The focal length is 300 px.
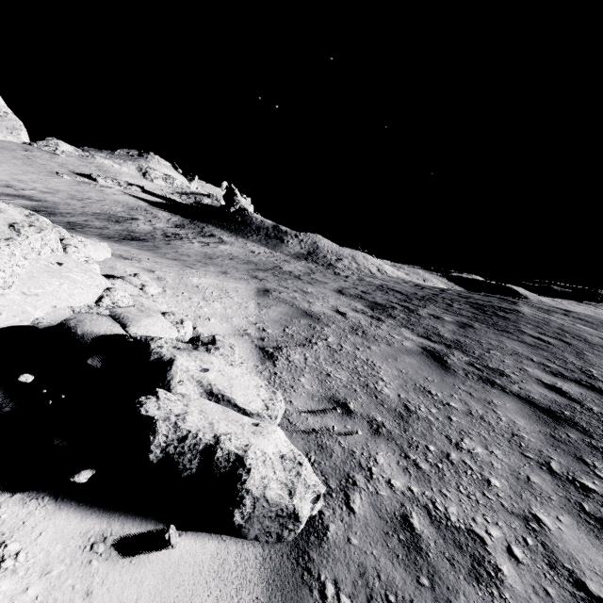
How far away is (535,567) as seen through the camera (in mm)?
1969

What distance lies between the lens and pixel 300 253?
26.0 m

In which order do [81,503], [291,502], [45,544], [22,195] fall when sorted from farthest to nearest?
[22,195] > [291,502] > [81,503] > [45,544]

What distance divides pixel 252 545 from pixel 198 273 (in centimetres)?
624

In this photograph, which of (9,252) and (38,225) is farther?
(38,225)

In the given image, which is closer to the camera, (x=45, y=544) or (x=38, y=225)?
(x=45, y=544)

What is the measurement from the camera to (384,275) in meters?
27.5

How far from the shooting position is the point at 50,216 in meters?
15.9

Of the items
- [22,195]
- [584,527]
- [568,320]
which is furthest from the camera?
[22,195]

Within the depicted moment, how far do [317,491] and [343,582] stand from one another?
0.49 metres

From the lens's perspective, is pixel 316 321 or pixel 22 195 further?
pixel 22 195

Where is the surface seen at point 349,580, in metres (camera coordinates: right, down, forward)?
(0.27, 1.56, 1.68)

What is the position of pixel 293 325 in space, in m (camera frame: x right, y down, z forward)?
(-0.15, 0.44, 5.52)

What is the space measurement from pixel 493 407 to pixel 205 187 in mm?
68959

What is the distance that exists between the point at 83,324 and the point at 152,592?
190cm

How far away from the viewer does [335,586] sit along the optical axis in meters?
1.65

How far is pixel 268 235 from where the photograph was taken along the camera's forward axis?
1139 inches

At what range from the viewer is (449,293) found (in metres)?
17.8

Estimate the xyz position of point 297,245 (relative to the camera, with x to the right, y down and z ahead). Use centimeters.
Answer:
(-39, -514, 2766)

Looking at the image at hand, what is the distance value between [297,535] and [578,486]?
278 centimetres

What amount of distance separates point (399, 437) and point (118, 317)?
9.58 ft

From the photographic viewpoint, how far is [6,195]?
17.8m

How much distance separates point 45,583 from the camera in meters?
1.24
